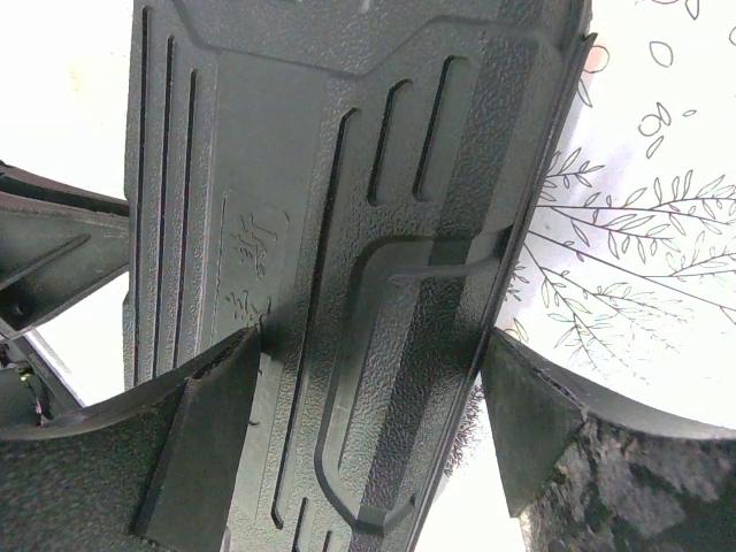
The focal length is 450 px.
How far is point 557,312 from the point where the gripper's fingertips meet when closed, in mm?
66

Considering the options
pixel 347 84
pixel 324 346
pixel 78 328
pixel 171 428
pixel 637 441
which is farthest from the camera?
pixel 78 328

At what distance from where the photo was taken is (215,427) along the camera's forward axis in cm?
10.5

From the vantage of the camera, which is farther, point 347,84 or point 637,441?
point 347,84

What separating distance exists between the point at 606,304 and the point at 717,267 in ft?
0.10

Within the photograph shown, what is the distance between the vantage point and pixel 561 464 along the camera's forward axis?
85 mm

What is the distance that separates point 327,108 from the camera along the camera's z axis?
11.4cm

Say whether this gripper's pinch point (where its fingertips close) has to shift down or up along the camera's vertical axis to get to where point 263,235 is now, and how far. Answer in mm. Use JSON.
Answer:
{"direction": "up", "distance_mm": 33}

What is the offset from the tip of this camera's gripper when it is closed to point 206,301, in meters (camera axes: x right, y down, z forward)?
(-0.058, -0.011, 0.011)

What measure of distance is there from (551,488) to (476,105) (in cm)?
8.0

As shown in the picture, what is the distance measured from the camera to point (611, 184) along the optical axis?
14.0cm

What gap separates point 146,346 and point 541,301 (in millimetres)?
158

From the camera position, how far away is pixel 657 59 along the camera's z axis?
0.417ft

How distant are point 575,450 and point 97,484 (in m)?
0.08

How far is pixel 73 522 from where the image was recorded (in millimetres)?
60

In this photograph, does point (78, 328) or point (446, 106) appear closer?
point (446, 106)

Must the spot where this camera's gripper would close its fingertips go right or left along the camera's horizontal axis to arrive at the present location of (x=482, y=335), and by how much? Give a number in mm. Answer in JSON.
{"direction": "right", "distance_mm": 31}

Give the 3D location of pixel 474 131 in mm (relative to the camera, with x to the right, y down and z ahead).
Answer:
(22, -32, 95)

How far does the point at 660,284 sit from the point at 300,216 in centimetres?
11.2

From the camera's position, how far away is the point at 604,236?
0.14 m

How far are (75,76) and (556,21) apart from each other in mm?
312

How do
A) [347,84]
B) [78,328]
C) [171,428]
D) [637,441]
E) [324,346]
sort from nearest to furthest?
[637,441] → [171,428] → [347,84] → [324,346] → [78,328]

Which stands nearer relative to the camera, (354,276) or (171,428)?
(171,428)

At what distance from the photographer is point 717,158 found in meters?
0.12

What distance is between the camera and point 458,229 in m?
0.10

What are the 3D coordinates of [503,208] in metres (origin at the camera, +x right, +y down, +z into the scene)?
(0.030, -0.017, 0.104)

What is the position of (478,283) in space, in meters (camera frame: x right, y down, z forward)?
(0.026, 0.001, 0.112)
